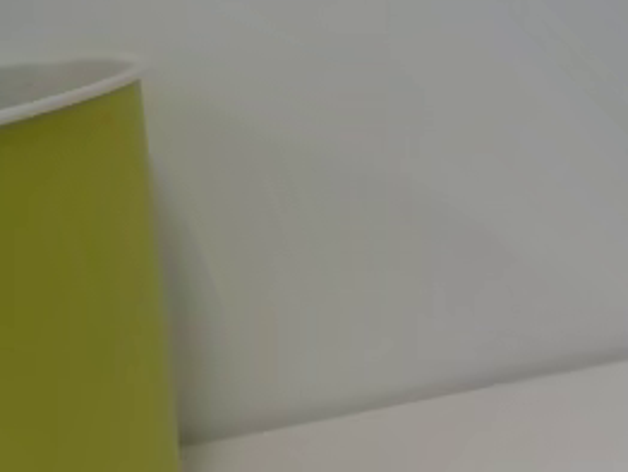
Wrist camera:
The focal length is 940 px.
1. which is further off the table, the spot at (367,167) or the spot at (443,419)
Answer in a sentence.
The spot at (367,167) is higher.
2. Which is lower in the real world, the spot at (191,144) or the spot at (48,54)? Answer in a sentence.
The spot at (191,144) is lower.
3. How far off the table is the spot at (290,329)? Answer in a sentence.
It's 5.8 cm up.
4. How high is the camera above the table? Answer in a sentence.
The camera is at 27.1 cm.
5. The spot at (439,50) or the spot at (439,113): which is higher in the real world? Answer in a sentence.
The spot at (439,50) is higher.
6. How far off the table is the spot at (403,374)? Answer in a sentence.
It's 1.6 cm up.
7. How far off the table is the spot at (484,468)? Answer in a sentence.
Its height is 0.0 cm.
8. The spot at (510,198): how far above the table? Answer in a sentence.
Its height is 11.3 cm.
